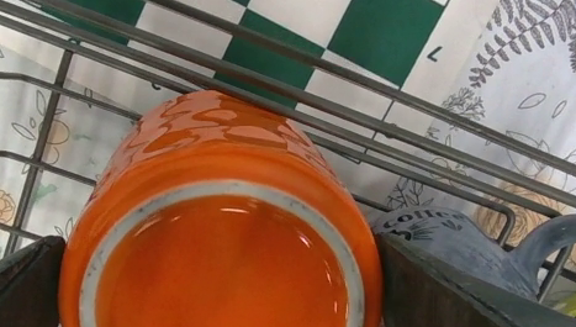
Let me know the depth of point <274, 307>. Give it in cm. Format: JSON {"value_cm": 12.9}
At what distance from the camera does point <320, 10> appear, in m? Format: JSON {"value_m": 0.224}
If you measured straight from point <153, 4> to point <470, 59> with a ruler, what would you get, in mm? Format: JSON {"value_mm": 136}
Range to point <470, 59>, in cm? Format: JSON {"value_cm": 24.0}
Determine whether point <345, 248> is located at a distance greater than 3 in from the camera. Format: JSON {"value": true}
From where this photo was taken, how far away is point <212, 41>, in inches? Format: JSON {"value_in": 8.6}
